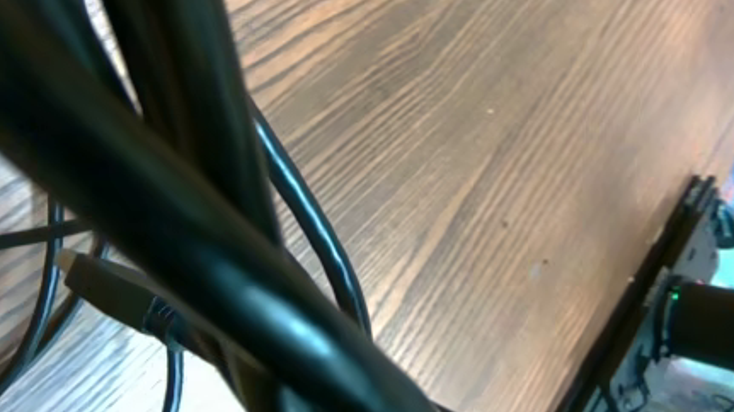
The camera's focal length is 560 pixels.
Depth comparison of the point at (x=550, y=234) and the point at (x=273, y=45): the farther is the point at (x=550, y=234).
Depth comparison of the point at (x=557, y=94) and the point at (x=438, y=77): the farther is the point at (x=557, y=94).
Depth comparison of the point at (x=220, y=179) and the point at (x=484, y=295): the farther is the point at (x=484, y=295).
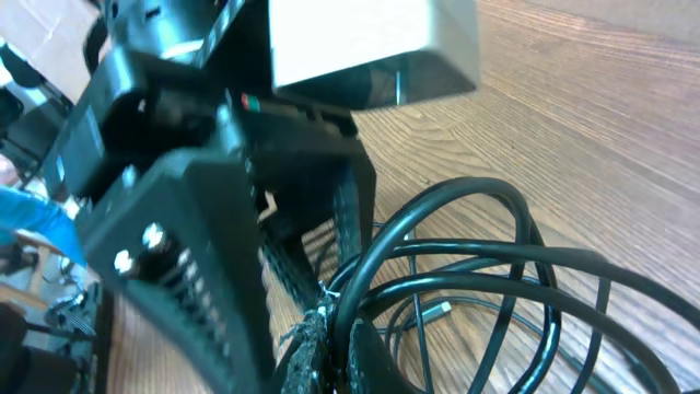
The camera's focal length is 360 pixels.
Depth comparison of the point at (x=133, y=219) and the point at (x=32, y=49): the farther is the point at (x=32, y=49).
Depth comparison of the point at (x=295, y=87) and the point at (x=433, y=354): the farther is the point at (x=433, y=354).
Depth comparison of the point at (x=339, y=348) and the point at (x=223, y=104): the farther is the point at (x=223, y=104).
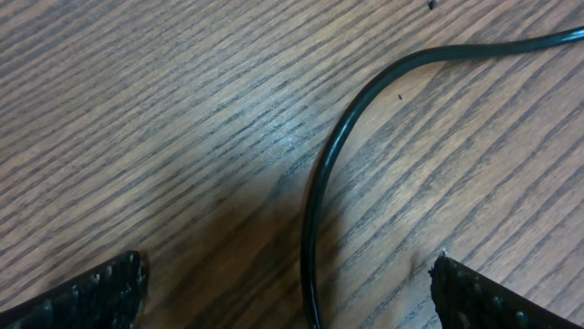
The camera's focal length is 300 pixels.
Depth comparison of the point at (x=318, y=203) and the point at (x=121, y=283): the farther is the point at (x=318, y=203).
